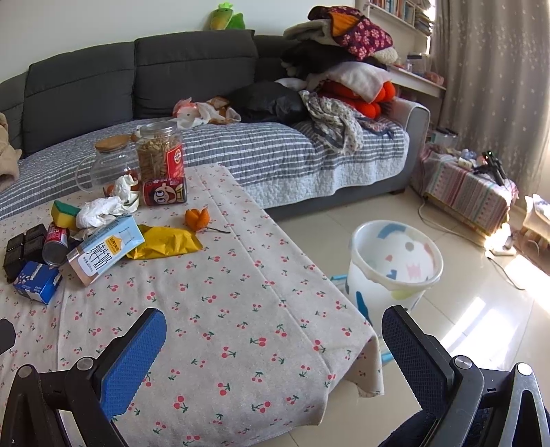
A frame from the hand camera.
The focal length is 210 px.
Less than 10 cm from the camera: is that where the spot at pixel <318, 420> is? no
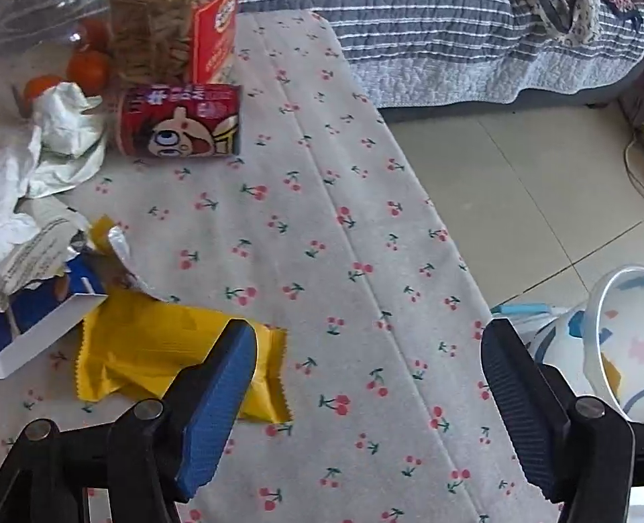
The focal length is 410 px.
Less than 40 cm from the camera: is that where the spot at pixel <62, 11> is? yes
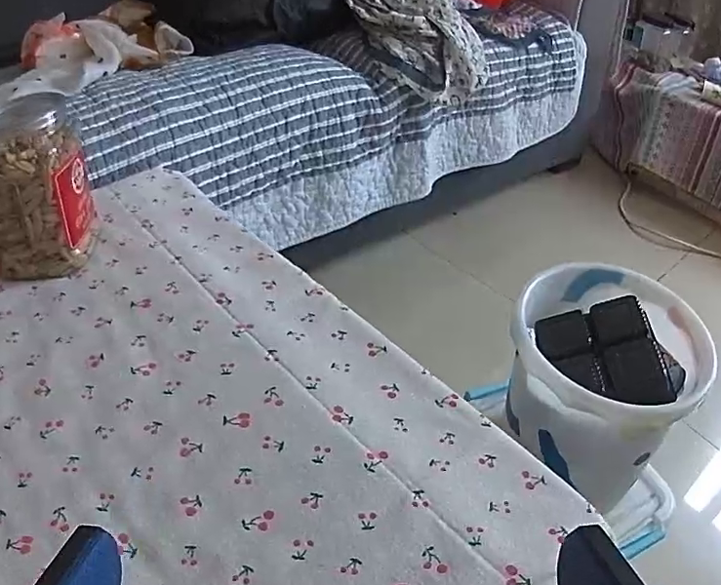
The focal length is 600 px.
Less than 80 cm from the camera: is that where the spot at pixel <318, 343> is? yes
